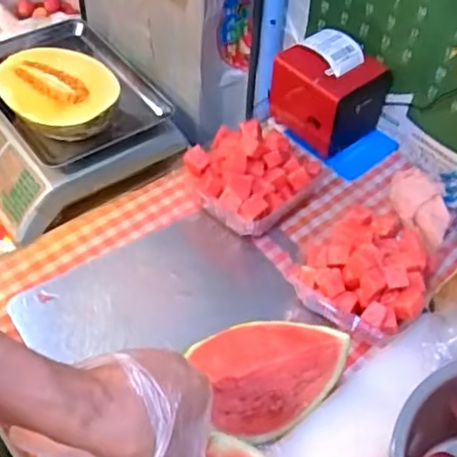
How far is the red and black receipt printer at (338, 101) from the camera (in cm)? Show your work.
Endpoints: (280, 52), (374, 128)
Physical span ≈ 17.6 cm
Span in the image = sqrt((374 - 280)^2 + (128 - 52)^2) = 121 px
Focal length ≈ 610 px
Depth = focal length * physical span / span in the image = 610 * 17.6 / 121 = 88.7 cm
